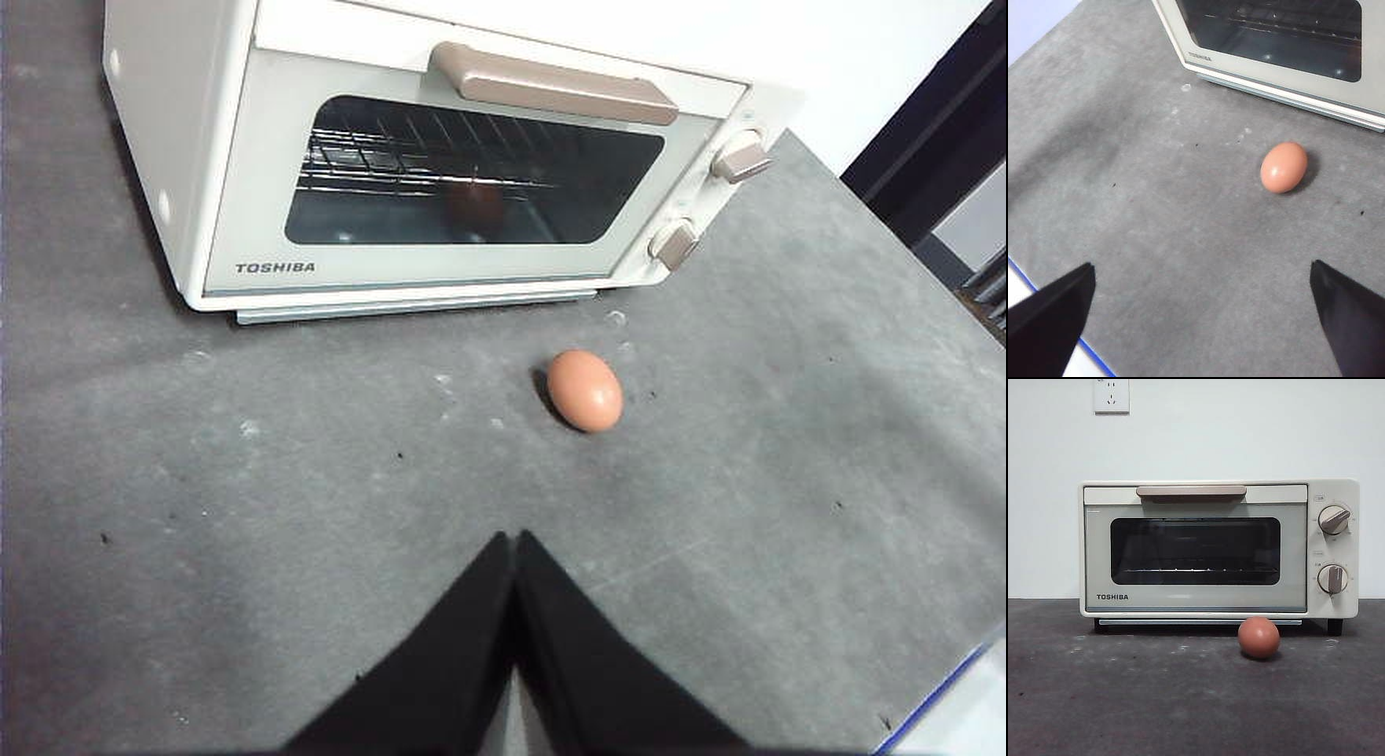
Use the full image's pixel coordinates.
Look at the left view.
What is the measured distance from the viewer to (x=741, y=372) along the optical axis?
1.995 ft

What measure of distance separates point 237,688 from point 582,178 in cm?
32.4

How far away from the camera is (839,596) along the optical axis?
48.5 cm

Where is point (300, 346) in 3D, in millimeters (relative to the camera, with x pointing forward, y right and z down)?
(420, -126, -19)

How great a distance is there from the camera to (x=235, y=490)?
0.346 m

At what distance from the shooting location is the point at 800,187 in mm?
960

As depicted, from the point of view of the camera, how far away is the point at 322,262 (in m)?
0.389

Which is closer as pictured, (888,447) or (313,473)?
(313,473)

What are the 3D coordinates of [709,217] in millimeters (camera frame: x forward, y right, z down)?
(535, 146, -120)

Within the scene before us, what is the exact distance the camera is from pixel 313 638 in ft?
1.045

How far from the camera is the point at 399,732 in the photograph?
6.9 centimetres

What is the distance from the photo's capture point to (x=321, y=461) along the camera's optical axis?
377 millimetres

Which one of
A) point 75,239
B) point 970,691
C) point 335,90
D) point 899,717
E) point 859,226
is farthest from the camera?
point 859,226

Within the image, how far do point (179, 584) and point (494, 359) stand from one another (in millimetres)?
241

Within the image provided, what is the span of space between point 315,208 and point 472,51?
10.8cm

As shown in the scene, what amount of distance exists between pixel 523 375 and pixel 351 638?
0.216 metres

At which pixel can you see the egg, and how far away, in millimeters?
[585,389], 460 millimeters
